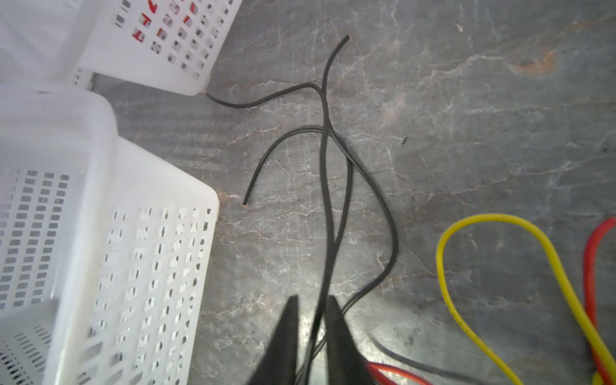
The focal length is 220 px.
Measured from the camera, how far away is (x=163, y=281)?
141 mm

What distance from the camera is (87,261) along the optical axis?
0.284 ft

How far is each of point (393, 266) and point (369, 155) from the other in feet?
0.229

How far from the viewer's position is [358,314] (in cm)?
14.1

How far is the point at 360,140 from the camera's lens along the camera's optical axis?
155 mm

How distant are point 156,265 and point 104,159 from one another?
73 mm

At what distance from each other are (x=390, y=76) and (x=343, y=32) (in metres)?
0.056

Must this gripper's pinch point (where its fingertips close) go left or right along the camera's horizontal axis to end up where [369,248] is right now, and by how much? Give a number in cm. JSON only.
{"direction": "right", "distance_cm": 4.0}

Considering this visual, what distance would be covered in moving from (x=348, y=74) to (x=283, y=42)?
7.5cm

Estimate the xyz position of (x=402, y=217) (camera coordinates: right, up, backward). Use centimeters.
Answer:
(5.8, -1.9, -13.8)

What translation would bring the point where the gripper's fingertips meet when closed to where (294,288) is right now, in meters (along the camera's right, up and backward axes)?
(-0.011, -0.022, -0.066)

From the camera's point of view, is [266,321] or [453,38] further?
[266,321]

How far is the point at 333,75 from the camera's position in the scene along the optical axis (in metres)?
0.171

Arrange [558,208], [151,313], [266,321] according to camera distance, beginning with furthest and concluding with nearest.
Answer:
[266,321]
[151,313]
[558,208]

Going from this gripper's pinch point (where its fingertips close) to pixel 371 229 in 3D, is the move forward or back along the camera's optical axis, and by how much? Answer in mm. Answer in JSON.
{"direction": "forward", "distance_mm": 50}

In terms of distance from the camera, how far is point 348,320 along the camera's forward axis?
0.143 metres

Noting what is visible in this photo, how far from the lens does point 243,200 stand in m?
0.191

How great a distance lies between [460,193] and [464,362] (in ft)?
0.280

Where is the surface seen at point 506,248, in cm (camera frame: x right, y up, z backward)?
(10.4, -3.2, -11.5)

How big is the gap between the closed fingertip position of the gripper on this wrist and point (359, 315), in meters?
0.063

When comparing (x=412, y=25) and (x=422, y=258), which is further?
(x=412, y=25)

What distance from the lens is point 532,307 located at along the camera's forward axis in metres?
0.108

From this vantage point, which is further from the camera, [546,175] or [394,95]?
[394,95]

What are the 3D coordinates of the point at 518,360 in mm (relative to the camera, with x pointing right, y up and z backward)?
(104, -82, -108)

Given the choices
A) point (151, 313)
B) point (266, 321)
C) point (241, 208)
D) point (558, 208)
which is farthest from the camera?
point (241, 208)

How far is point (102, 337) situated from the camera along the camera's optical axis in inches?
4.21

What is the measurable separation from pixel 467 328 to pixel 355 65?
173 millimetres
